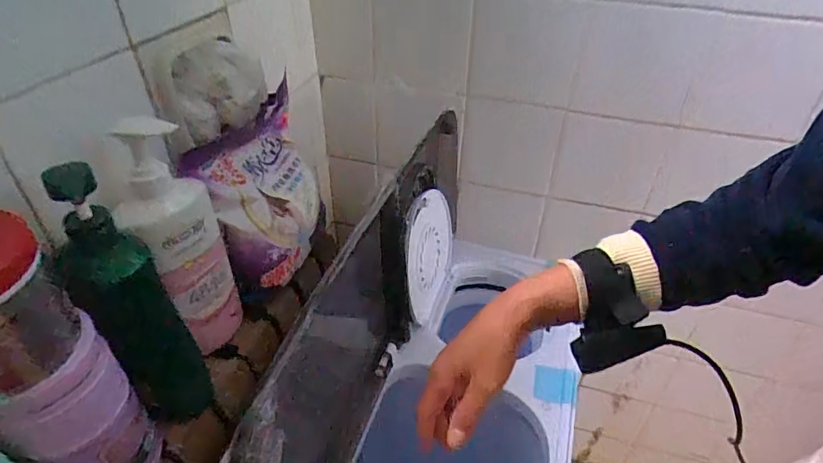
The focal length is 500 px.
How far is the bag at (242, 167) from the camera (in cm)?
62.1
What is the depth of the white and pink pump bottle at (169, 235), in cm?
50.3
